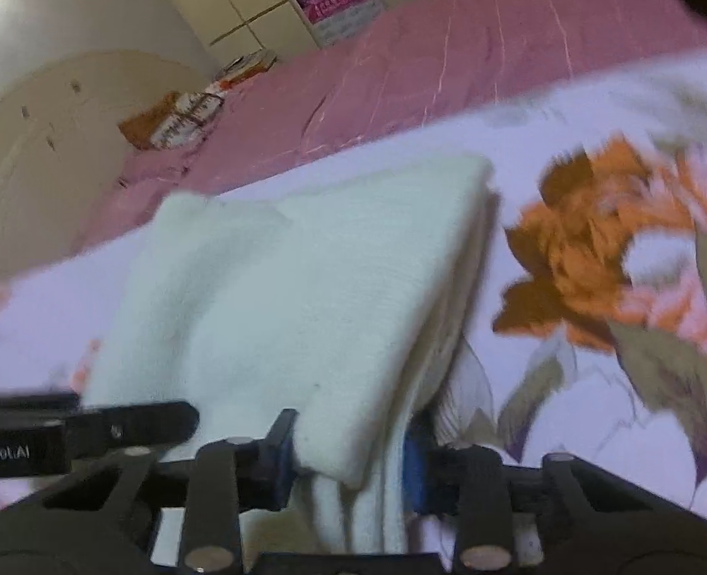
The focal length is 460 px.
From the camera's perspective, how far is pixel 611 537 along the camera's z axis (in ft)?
0.18

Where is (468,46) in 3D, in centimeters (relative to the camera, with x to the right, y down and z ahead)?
(27.2, -57.3, 98.8)

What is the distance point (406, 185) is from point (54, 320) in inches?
16.73

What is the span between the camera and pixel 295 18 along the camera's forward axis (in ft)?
7.07

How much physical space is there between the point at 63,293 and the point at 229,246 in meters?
0.39

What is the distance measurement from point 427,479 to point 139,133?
2031 millimetres

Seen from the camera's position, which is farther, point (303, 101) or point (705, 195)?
point (303, 101)

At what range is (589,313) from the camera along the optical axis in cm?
16.2

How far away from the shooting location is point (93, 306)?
0.40 metres

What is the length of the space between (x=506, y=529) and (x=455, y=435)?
0.10 m

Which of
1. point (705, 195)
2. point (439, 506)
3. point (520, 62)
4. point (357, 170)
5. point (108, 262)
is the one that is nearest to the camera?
point (439, 506)

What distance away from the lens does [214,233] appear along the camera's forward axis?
20.2 centimetres

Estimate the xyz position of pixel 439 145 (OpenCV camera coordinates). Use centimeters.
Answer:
(5.3, -8.9, 28.3)

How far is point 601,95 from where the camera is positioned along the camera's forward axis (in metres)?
0.23

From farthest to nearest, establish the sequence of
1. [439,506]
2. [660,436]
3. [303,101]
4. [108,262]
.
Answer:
[303,101] → [108,262] → [660,436] → [439,506]

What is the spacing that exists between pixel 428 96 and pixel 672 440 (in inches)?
35.55

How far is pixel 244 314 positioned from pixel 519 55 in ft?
3.03

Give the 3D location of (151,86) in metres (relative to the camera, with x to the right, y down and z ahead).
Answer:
(-0.927, -0.941, 1.893)

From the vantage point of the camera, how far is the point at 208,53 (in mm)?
2340

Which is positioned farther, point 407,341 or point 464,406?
point 464,406

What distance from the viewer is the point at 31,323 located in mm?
474

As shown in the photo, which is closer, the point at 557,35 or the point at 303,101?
the point at 557,35

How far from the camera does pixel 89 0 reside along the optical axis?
1.65 m
